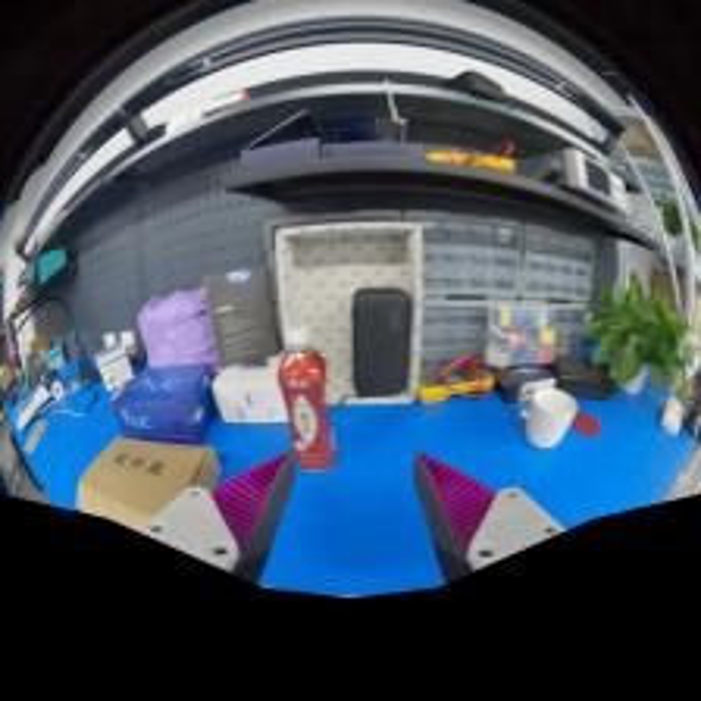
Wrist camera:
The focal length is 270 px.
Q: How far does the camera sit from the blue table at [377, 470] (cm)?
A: ~38.7 centimetres.
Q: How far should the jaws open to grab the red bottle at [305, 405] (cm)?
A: ~4.5 centimetres.
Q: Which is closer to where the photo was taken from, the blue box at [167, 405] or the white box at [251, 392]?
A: The blue box.
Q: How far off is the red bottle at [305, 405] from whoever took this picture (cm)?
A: ~33.5 centimetres.
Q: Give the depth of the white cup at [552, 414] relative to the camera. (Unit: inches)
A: ~13.0 inches.
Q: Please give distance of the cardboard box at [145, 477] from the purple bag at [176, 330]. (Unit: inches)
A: ~13.8 inches.
